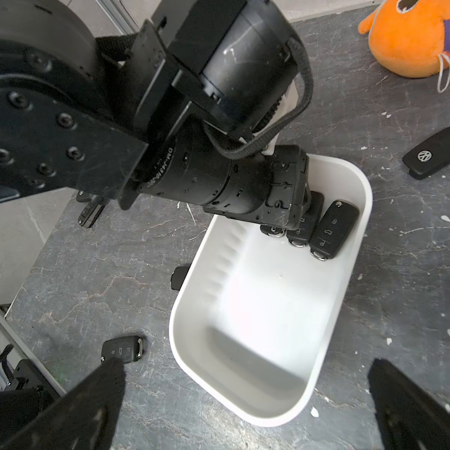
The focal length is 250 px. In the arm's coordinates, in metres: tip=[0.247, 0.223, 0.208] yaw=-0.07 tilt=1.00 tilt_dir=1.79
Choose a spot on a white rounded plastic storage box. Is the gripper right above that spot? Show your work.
White rounded plastic storage box: at (254, 313)
Where the gripper would land: (317, 367)
Error right in the picture ≈ -0.081 m
Error up in the picture ≈ 0.053 m
Picture right, in the arm's axes = (cos(yaw), sin(yaw)) = (cos(-0.07), sin(-0.07)) = (0.998, -0.070)
Picture up, in the arm's axes = (-sin(yaw), cos(yaw)) = (0.070, 0.998)
Move = error right · picture right + error up · picture up = -0.081 · (0.998, -0.070) + 0.053 · (0.070, 0.998) = (-0.077, 0.059) m
Target = tip + move = (0.247, 0.223) + (-0.077, 0.059) = (0.170, 0.282) m
Distance to move = √((-0.077)² + 0.059²) = 0.097 m
Lined up (within 0.02 m)? 0.097 ≥ 0.02, so no
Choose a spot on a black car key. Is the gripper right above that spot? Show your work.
Black car key: at (337, 222)
Where the gripper would land: (317, 367)
Error right in the picture ≈ 0.030 m
Error up in the picture ≈ 0.136 m
Picture right, in the arm's axes = (cos(yaw), sin(yaw)) = (cos(-0.07), sin(-0.07)) = (0.998, -0.070)
Picture up, in the arm's axes = (-sin(yaw), cos(yaw)) = (0.070, 0.998)
Move = error right · picture right + error up · picture up = 0.030 · (0.998, -0.070) + 0.136 · (0.070, 0.998) = (0.039, 0.134) m
Target = tip + move = (0.247, 0.223) + (0.039, 0.134) = (0.286, 0.357) m
Distance to move = √(0.039² + 0.134²) = 0.140 m
Lined up (within 0.02 m)? 0.140 ≥ 0.02, so no
